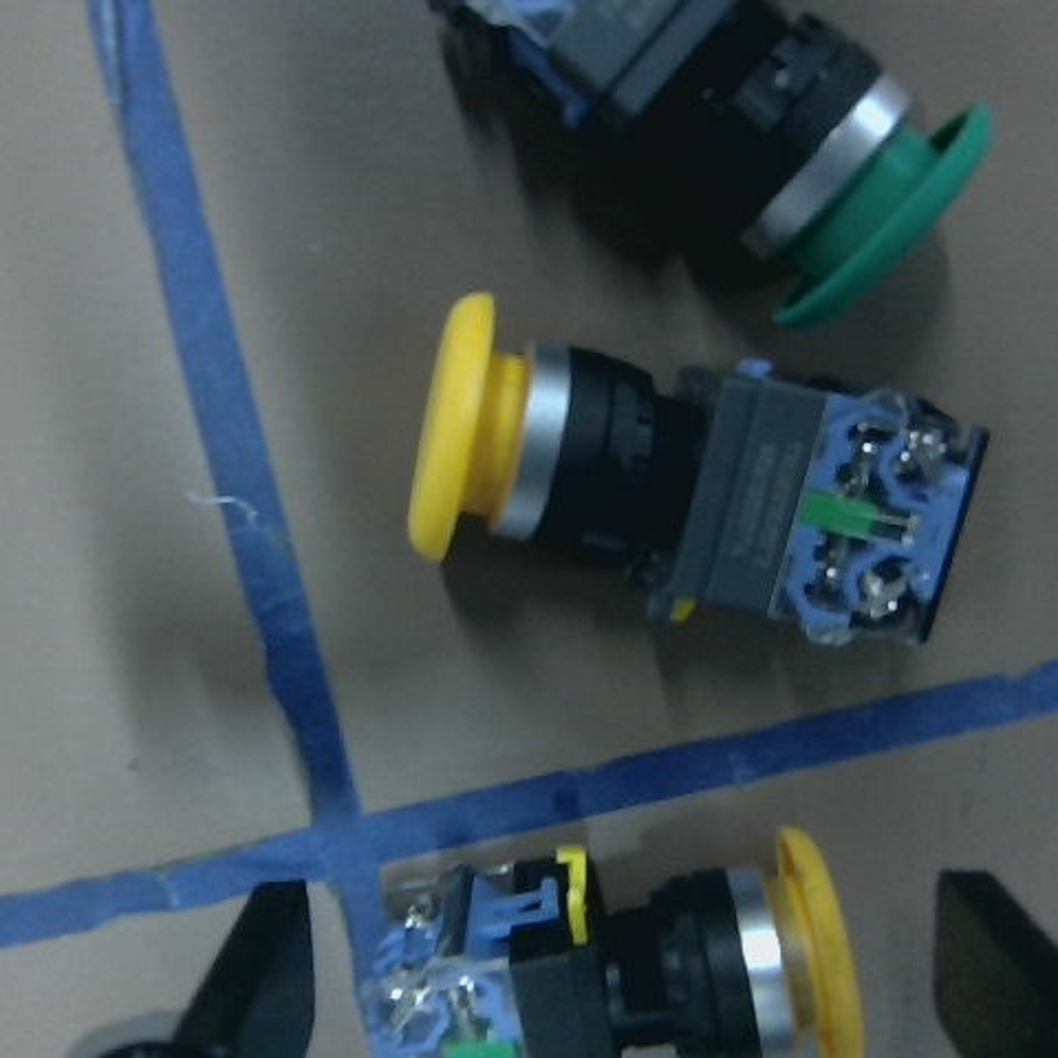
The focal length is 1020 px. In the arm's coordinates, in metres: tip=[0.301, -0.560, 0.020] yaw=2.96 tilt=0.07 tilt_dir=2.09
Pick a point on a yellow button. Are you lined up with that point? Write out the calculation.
Yellow button: pixel (704, 970)
Going straight down, the gripper lands at: (599, 833)
Offset right in the image ~ 0.014 m
Offset up in the image ~ -0.010 m
Image right, in the arm's axes = (cos(yaw), sin(yaw)) = (cos(2.96), sin(2.96)) = (-0.984, 0.181)
Image up, in the arm's axes = (-sin(yaw), cos(yaw)) = (-0.181, -0.984)
Move = offset right * image right + offset up * image up = 0.014 * (-0.984, 0.181) + (-0.010) * (-0.181, -0.984) = (-0.012, 0.012) m
Target = tip + move = (0.301, -0.560) + (-0.012, 0.012) = (0.289, -0.548) m
Distance to move = sqrt((-0.012)**2 + 0.012**2) = 0.017 m
Lined up (within 0.02 m)? 0.017 < 0.02, so yes
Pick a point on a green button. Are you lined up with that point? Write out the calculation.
Green button: pixel (792, 131)
Going straight down, the gripper lands at: (599, 833)
Offset right in the image ~ 0.023 m
Offset up in the image ~ 0.111 m
Image right, in the arm's axes = (cos(yaw), sin(yaw)) = (cos(2.96), sin(2.96)) = (-0.984, 0.181)
Image up, in the arm's axes = (-sin(yaw), cos(yaw)) = (-0.181, -0.984)
Move = offset right * image right + offset up * image up = 0.023 * (-0.984, 0.181) + 0.111 * (-0.181, -0.984) = (-0.043, -0.105) m
Target = tip + move = (0.301, -0.560) + (-0.043, -0.105) = (0.258, -0.665) m
Distance to move = sqrt((-0.043)**2 + (-0.105)**2) = 0.113 m
Lined up (within 0.02 m)? 0.113 >= 0.02, so no
